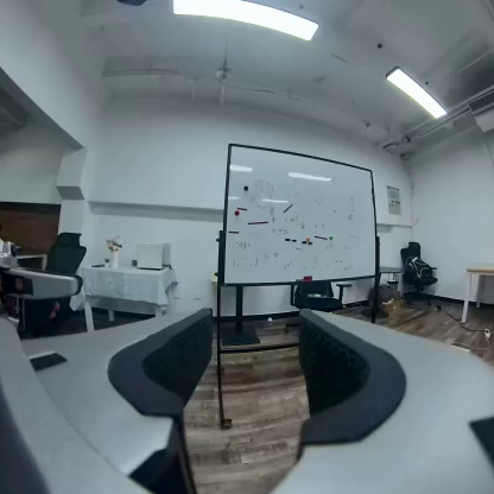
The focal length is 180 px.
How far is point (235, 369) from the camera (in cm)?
134.9
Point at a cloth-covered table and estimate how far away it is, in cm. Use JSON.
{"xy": [128, 283], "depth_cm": 150.4}
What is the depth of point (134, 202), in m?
2.10
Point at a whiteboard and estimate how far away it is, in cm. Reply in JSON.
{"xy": [299, 216], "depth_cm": 123.3}
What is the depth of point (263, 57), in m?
1.88
